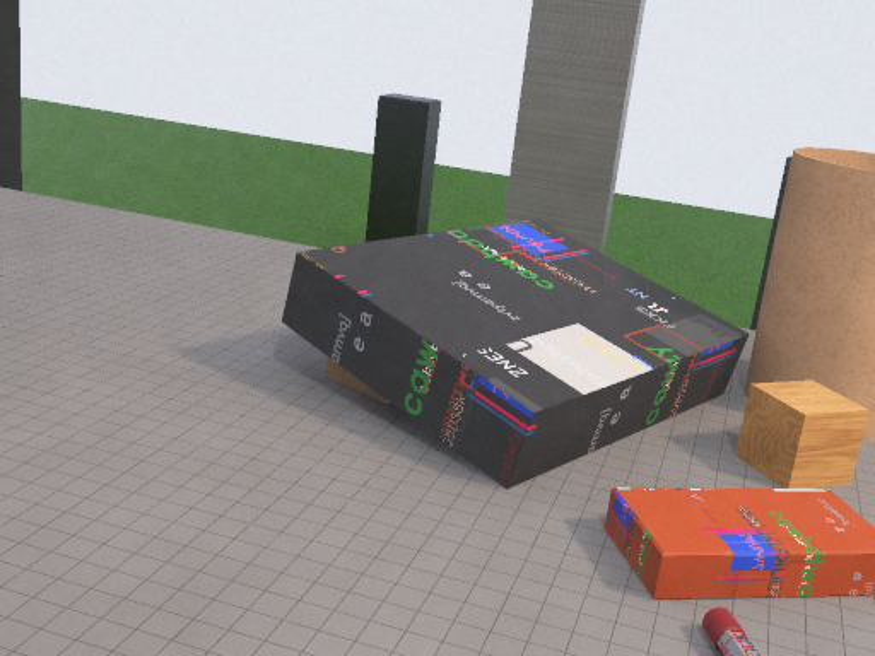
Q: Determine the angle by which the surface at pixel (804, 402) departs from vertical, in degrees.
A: 89 deg
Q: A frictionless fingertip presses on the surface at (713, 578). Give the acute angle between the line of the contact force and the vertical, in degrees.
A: 90 deg
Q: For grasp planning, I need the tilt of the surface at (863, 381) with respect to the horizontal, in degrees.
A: 89 deg
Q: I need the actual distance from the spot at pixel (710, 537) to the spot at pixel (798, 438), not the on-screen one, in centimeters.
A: 8.9 centimetres
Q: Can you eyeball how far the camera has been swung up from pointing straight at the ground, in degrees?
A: 72 deg
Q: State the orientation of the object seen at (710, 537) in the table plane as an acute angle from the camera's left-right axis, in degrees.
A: 12 deg
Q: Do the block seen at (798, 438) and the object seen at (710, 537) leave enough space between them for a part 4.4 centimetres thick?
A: no
